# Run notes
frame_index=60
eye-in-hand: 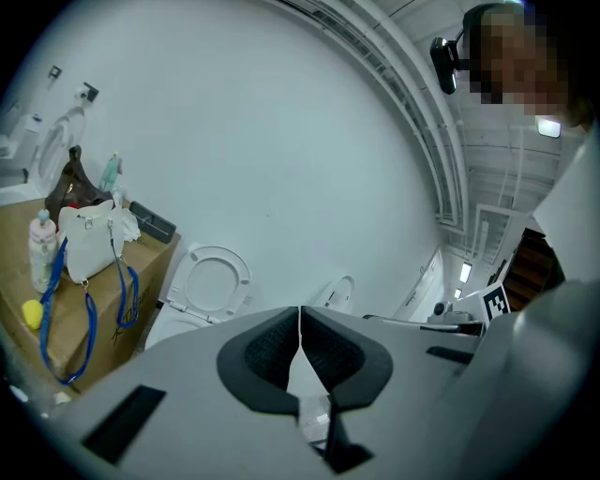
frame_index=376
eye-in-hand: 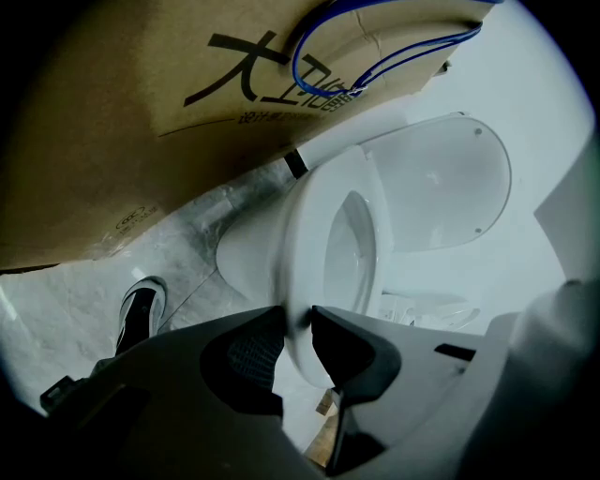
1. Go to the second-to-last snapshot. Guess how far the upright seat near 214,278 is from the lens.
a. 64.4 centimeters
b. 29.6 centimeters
a
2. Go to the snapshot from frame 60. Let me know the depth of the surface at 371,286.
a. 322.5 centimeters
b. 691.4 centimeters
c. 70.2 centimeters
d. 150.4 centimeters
d
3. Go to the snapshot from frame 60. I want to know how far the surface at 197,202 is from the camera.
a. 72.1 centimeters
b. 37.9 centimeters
a
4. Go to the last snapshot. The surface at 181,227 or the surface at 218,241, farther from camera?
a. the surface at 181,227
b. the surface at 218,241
b
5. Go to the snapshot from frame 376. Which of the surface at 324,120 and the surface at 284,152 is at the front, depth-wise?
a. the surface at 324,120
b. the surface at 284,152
a
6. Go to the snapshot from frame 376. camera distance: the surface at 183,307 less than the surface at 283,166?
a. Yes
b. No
a
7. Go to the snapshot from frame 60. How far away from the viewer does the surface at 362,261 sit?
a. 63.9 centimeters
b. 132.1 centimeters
b
